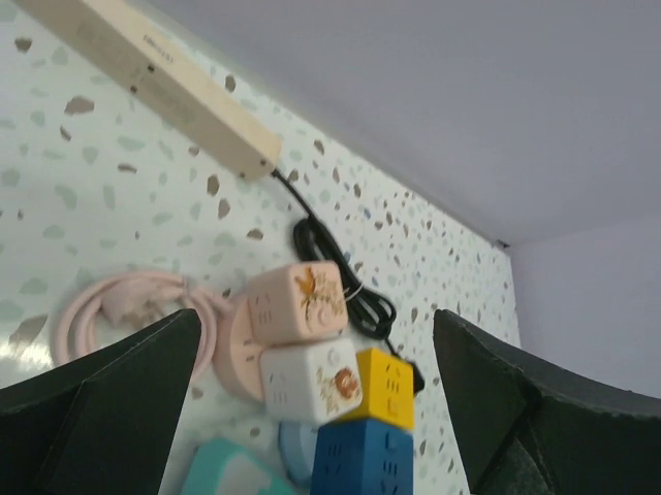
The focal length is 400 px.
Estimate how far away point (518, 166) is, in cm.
62.5
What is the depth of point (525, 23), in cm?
38.6
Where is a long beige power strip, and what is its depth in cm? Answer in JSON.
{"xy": [108, 31], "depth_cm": 28.3}
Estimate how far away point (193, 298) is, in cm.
31.6
